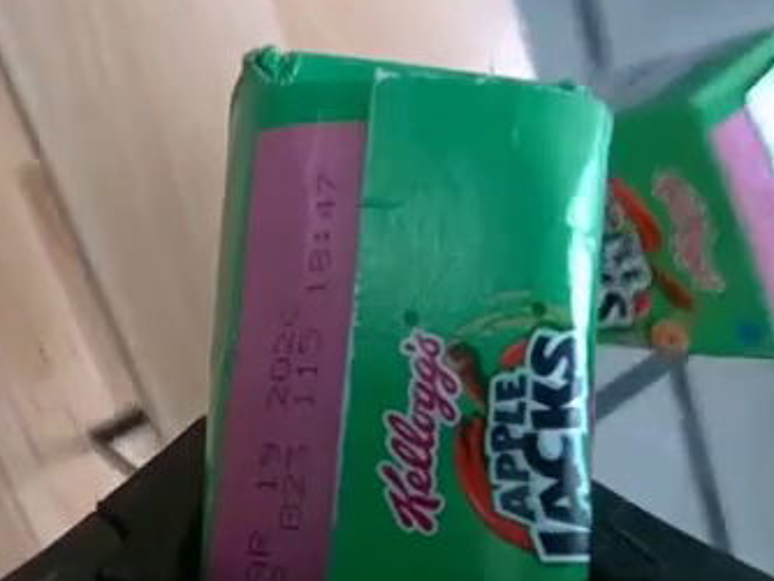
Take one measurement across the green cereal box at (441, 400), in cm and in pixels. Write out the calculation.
Actual size ≈ 3.5 cm
Edges: (211, 389), (590, 408)
Size in the image = sqrt((590 - 211)^2 + (408 - 389)^2) = 379 px
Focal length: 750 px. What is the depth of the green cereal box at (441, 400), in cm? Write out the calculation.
Depth = focal length * actual size / size in the image = 750 * 3.5 / 379 = 6.9 cm
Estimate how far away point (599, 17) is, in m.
1.732
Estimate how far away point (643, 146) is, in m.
0.181
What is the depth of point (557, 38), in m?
1.674
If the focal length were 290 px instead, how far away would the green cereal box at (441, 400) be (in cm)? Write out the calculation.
Depth = focal length * actual size / size in the image = 290 * 3.5 / 379 = 2.7 cm
